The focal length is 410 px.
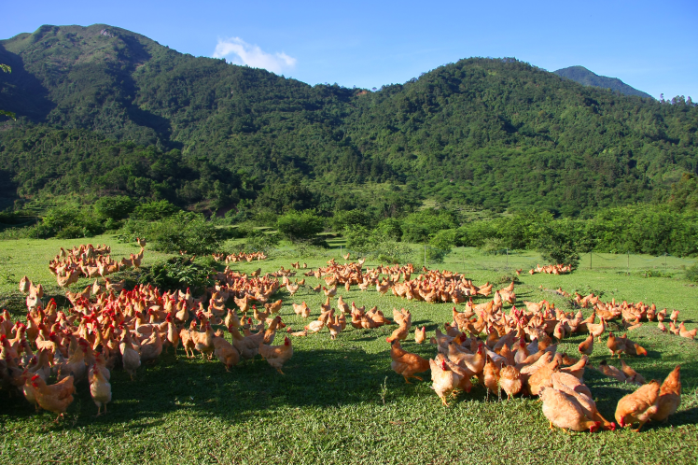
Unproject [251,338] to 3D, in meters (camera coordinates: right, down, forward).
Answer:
(-1.38, 1.50, 5.81)

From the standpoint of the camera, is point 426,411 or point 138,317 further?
point 138,317

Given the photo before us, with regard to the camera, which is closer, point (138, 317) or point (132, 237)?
point (138, 317)

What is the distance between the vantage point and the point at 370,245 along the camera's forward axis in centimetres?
2606

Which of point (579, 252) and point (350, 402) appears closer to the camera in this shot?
point (350, 402)

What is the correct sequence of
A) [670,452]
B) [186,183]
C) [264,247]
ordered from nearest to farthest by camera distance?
[670,452], [264,247], [186,183]

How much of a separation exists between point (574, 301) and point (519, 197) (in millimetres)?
70729

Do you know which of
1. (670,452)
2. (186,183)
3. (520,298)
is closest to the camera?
(670,452)

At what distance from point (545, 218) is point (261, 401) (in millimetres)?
33782

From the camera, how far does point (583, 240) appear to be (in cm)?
2658

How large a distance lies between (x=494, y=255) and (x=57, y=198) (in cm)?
5030

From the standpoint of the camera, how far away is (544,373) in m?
4.15

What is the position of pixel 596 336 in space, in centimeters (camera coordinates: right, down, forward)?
(415, 175, 696)

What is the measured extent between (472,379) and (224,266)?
1349 centimetres

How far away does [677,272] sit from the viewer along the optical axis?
1719 cm

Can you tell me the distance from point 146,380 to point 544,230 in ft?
88.1

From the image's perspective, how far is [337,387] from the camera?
4.92m

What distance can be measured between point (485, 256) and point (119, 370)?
20.9 m

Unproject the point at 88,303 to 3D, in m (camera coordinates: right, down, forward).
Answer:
(-4.52, 1.24, 7.06)

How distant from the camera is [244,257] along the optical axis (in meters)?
20.1

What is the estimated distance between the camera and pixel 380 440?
3.77 m

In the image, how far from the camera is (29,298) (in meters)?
7.32

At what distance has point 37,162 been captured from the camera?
5825cm
